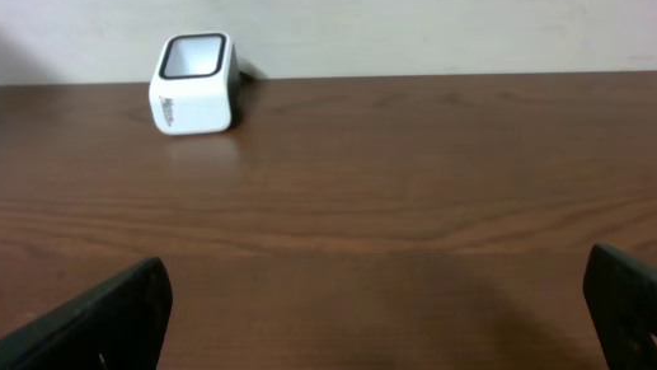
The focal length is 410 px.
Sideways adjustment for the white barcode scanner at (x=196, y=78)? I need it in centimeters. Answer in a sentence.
The side-to-side move that centers the gripper on the white barcode scanner at (x=196, y=78) is 19.7 centimeters to the left.

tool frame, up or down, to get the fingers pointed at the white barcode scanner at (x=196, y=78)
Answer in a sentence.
In gripper coordinates, the vertical direction toward the white barcode scanner at (x=196, y=78) is down.

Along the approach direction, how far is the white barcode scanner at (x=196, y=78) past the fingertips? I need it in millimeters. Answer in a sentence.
The gripper's remaining advance to be level with the white barcode scanner at (x=196, y=78) is 378 millimeters.

